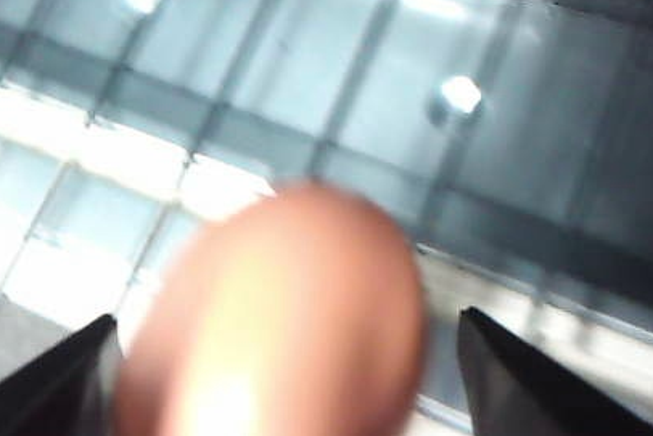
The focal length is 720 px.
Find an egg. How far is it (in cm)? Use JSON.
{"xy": [269, 375], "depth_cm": 9.6}
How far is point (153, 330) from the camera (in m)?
0.11
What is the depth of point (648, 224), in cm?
19.9
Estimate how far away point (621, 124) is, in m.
0.21
